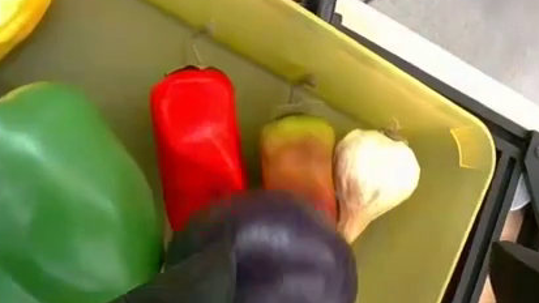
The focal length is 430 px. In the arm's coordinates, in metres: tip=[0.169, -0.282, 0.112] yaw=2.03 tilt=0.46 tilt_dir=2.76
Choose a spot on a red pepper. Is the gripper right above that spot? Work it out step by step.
Red pepper: pixel (196, 128)
Where the gripper would land: (326, 240)
Error right in the picture ≈ -0.040 m
Error up in the picture ≈ 0.040 m
Picture right, in the arm's axes = (cos(yaw), sin(yaw)) = (cos(2.03), sin(2.03)) = (-0.443, 0.896)
Picture up, in the arm's axes = (-sin(yaw), cos(yaw)) = (-0.896, -0.443)
Move = error right * picture right + error up * picture up = -0.040 * (-0.443, 0.896) + 0.040 * (-0.896, -0.443) = (-0.018, -0.054) m
Goal = tip + move = (0.169, -0.282) + (-0.018, -0.054) = (0.151, -0.336) m
Distance to move = sqrt((-0.018)^2 + (-0.054)^2) = 0.057 m
Lined up (within 0.02 m)? 0.057 >= 0.02, so no
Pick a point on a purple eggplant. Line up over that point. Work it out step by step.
Purple eggplant: pixel (278, 280)
Where the gripper would land: (326, 240)
Error right in the picture ≈ -0.017 m
Error up in the picture ≈ -0.012 m
Picture right, in the arm's axes = (cos(yaw), sin(yaw)) = (cos(2.03), sin(2.03)) = (-0.443, 0.896)
Picture up, in the arm's axes = (-sin(yaw), cos(yaw)) = (-0.896, -0.443)
Move = error right * picture right + error up * picture up = -0.017 * (-0.443, 0.896) + (-0.012) * (-0.896, -0.443) = (0.018, -0.010) m
Goal = tip + move = (0.169, -0.282) + (0.018, -0.010) = (0.187, -0.292) m
Distance to move = sqrt(0.018^2 + (-0.010)^2) = 0.021 m
Lined up to begin with (within 0.02 m)? 0.021 >= 0.02, so no
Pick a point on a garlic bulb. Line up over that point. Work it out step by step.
Garlic bulb: pixel (375, 175)
Where the gripper would land: (326, 240)
Error right in the picture ≈ 0.041 m
Error up in the picture ≈ 0.021 m
Picture right, in the arm's axes = (cos(yaw), sin(yaw)) = (cos(2.03), sin(2.03)) = (-0.443, 0.896)
Picture up, in the arm's axes = (-sin(yaw), cos(yaw)) = (-0.896, -0.443)
Move = error right * picture right + error up * picture up = 0.041 * (-0.443, 0.896) + 0.021 * (-0.896, -0.443) = (-0.037, 0.027) m
Goal = tip + move = (0.169, -0.282) + (-0.037, 0.027) = (0.132, -0.255) m
Distance to move = sqrt((-0.037)^2 + 0.027^2) = 0.046 m
Lined up to begin with (within 0.02 m)? 0.046 >= 0.02, so no
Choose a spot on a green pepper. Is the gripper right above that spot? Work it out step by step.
Green pepper: pixel (22, 207)
Where the gripper would land: (326, 240)
Error right in the picture ≈ -0.088 m
Error up in the picture ≈ 0.013 m
Picture right, in the arm's axes = (cos(yaw), sin(yaw)) = (cos(2.03), sin(2.03)) = (-0.443, 0.896)
Picture up, in the arm's axes = (-sin(yaw), cos(yaw)) = (-0.896, -0.443)
Move = error right * picture right + error up * picture up = -0.088 * (-0.443, 0.896) + 0.013 * (-0.896, -0.443) = (0.027, -0.085) m
Goal = tip + move = (0.169, -0.282) + (0.027, -0.085) = (0.196, -0.367) m
Distance to move = sqrt(0.027^2 + (-0.085)^2) = 0.089 m
Lined up (within 0.02 m)? 0.089 >= 0.02, so no
